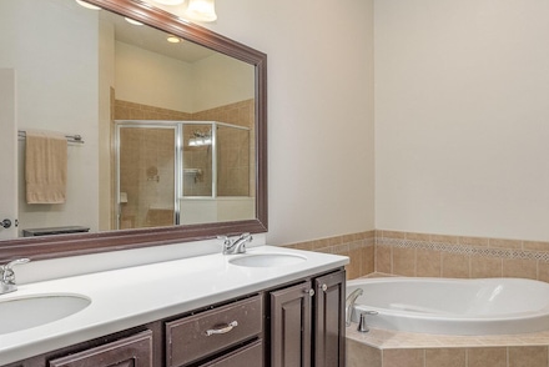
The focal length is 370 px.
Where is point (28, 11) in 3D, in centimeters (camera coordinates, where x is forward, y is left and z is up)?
(125, 87, 60)

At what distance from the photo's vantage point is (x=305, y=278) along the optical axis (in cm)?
156

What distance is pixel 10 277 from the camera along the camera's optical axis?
107 centimetres

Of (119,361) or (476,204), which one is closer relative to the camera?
(119,361)

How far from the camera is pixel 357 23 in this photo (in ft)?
10.3

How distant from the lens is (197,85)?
1890mm

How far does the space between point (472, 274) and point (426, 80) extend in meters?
1.54

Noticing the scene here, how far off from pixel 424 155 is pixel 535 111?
0.75m

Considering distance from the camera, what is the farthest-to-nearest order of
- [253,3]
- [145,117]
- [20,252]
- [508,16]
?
1. [508,16]
2. [253,3]
3. [145,117]
4. [20,252]

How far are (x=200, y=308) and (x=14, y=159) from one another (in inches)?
32.3

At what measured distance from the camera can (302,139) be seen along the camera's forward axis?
8.26 ft

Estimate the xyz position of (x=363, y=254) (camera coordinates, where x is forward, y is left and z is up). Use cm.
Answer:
(312, -73, -59)

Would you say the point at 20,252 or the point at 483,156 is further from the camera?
the point at 483,156

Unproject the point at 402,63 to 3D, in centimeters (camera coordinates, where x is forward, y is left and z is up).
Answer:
(321, -105, 100)

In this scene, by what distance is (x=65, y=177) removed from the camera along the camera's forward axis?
136 centimetres

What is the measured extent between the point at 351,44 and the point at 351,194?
47.2 inches

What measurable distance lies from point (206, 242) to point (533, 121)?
7.75ft

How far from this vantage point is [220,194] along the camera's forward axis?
1.99 m

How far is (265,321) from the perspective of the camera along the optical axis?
1.36 m

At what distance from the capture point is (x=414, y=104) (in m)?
3.14

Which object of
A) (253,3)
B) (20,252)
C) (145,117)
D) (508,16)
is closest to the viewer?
(20,252)

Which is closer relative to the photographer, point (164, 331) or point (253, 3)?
point (164, 331)

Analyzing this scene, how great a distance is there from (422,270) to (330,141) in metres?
1.29
